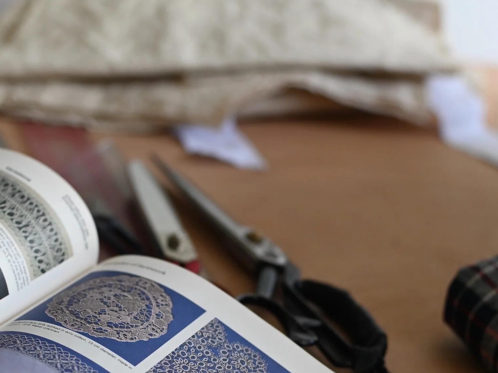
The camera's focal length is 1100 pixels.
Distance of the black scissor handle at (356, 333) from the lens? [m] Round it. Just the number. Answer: 0.59
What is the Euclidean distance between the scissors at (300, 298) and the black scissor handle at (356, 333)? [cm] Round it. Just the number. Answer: 4
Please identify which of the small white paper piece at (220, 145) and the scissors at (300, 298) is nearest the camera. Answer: scissors
